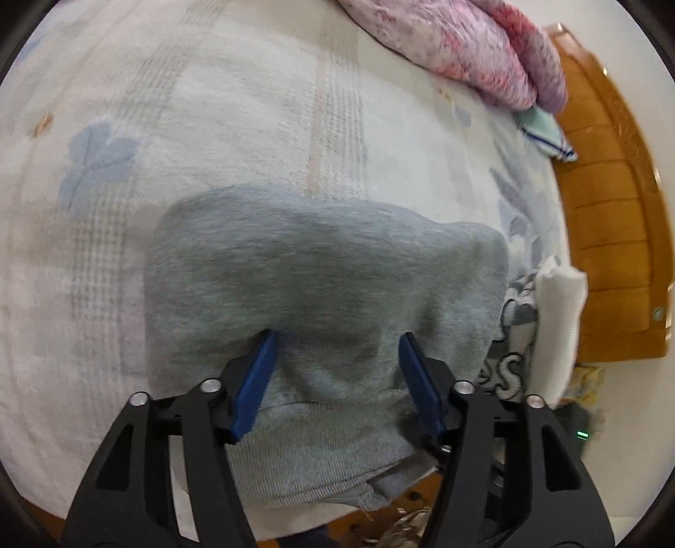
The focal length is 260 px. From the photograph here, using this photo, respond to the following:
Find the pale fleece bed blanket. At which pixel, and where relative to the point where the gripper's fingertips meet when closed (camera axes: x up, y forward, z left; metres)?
[210, 105], offset (0.200, 0.064, 0.125)

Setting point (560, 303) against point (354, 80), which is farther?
point (354, 80)

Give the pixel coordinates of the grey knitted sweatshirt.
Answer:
(321, 269)

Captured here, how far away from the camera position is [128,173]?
0.521ft

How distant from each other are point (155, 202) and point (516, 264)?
601 mm

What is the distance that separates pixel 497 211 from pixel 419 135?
0.755 ft

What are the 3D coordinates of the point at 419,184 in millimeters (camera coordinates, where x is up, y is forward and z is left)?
(117, 321, -109)

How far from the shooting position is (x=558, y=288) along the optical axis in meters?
0.248

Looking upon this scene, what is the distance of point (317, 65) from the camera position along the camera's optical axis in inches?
10.10

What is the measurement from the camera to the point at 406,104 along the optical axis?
329 mm

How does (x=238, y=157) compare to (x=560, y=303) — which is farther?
(x=560, y=303)

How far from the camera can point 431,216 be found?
32.7 cm

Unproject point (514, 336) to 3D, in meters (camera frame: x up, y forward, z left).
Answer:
(-0.086, 0.281, -0.237)

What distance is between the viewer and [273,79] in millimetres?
227

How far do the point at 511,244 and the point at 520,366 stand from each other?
11.12 inches

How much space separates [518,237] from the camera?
47.3 centimetres

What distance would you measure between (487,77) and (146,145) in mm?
646

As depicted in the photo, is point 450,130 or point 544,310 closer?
point 544,310

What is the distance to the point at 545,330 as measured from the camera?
0.255m
